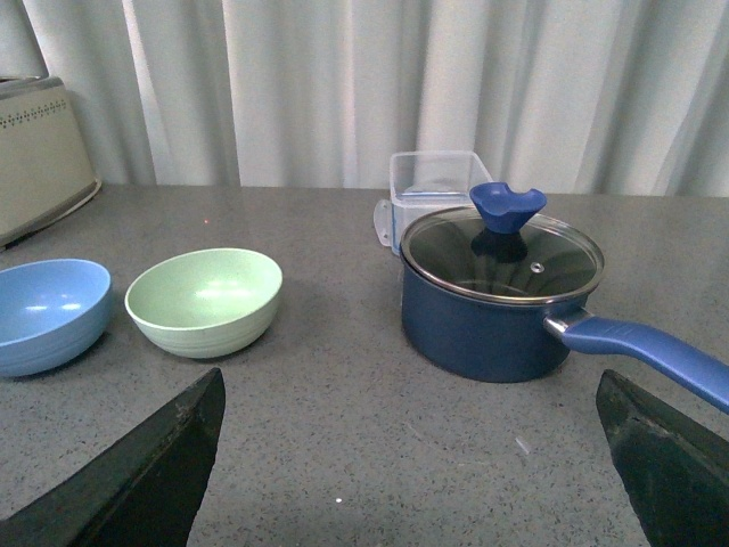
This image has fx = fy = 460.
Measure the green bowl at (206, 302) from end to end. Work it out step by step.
Physical span ≈ 12.5 cm
Endpoints: (125, 303), (277, 303)
Span in pixels = 277 − 125 = 152 px
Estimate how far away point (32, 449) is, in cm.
31.5
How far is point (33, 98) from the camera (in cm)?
59.8
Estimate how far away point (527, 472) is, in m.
0.30
